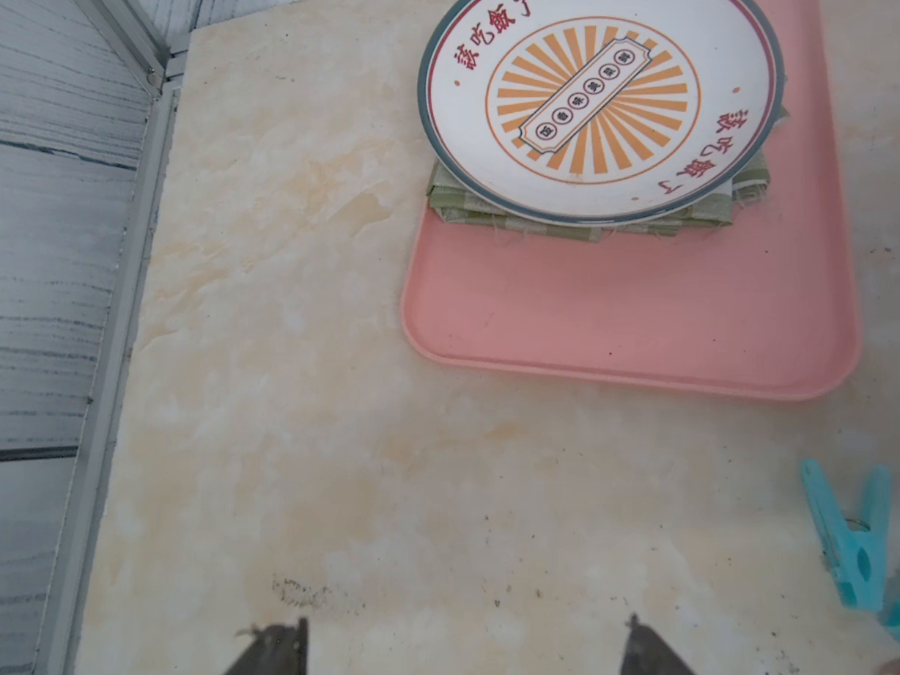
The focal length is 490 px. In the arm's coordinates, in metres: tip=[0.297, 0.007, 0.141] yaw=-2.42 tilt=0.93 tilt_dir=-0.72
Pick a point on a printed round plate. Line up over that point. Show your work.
Printed round plate: at (602, 79)
Going straight down, the gripper lands at: (493, 621)
Error right in the picture ≈ 0.081 m
Error up in the picture ≈ 0.270 m
Picture right, in the arm's axes = (cos(yaw), sin(yaw)) = (cos(-2.42), sin(-2.42)) = (-0.751, -0.661)
Picture up, in the arm's axes = (-sin(yaw), cos(yaw)) = (0.661, -0.751)
Move = error right × picture right + error up × picture up = 0.081 × (-0.751, -0.661) + 0.270 × (0.661, -0.751) = (0.118, -0.256) m
New position = tip + move = (0.297, 0.007) + (0.118, -0.256) = (0.415, -0.249) m
Length of the move = √(0.118² + (-0.256)²) = 0.282 m
Lined up before the move (within 0.02 m)? 0.282 ≥ 0.02, so no
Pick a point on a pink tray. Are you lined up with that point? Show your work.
Pink tray: at (725, 311)
Going straight down, the gripper lands at: (493, 621)
Error right in the picture ≈ 0.121 m
Error up in the picture ≈ 0.129 m
Picture right, in the arm's axes = (cos(yaw), sin(yaw)) = (cos(-2.42), sin(-2.42)) = (-0.751, -0.661)
Picture up, in the arm's axes = (-sin(yaw), cos(yaw)) = (0.661, -0.751)
Move = error right × picture right + error up × picture up = 0.121 × (-0.751, -0.661) + 0.129 × (0.661, -0.751) = (-0.006, -0.177) m
New position = tip + move = (0.297, 0.007) + (-0.006, -0.177) = (0.291, -0.170) m
Length of the move = √((-0.006)² + (-0.177)²) = 0.177 m
Lined up (within 0.02 m)? 0.177 ≥ 0.02, so no
